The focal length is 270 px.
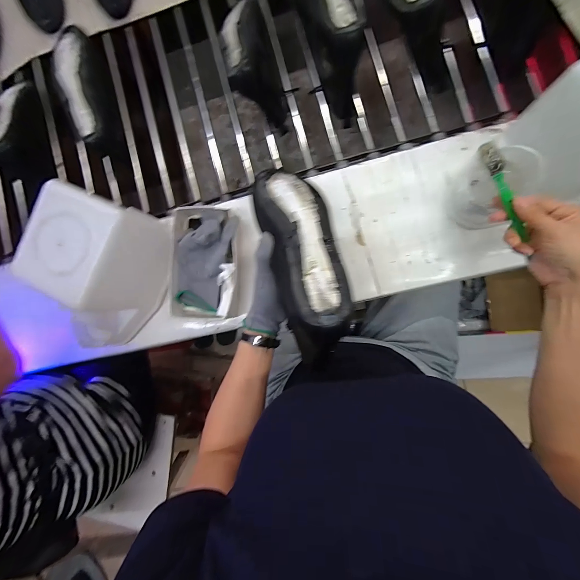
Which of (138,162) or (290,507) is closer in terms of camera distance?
(290,507)

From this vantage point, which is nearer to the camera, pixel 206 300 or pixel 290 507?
pixel 290 507

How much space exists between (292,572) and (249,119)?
0.837 metres

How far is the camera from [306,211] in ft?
1.052

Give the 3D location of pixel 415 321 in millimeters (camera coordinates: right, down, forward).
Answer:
(235, 59, 499)

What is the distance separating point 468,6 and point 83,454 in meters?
1.079

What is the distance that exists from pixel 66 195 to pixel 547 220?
1.949 ft

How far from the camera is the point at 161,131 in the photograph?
565 millimetres

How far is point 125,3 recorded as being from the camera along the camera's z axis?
1.938 ft

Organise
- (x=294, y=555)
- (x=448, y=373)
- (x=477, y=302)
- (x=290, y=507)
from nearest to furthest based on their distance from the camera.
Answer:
1. (x=294, y=555)
2. (x=290, y=507)
3. (x=448, y=373)
4. (x=477, y=302)

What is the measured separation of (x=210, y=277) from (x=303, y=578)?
38.1cm

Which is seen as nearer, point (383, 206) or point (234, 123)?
point (383, 206)

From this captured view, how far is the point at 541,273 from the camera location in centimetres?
32.1

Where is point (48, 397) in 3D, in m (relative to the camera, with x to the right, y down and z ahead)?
(-0.450, 0.201, 0.499)

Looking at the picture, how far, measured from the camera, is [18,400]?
18.89 inches

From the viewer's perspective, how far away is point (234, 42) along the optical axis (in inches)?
18.35

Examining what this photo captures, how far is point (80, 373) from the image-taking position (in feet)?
1.833

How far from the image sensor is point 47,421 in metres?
0.482

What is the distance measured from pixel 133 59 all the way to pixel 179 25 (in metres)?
0.123

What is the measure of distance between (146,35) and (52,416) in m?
0.801

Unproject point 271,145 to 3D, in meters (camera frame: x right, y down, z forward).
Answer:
(-0.037, -0.286, 0.527)

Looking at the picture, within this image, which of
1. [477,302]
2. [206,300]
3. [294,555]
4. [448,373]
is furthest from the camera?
[477,302]

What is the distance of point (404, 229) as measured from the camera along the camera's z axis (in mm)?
452
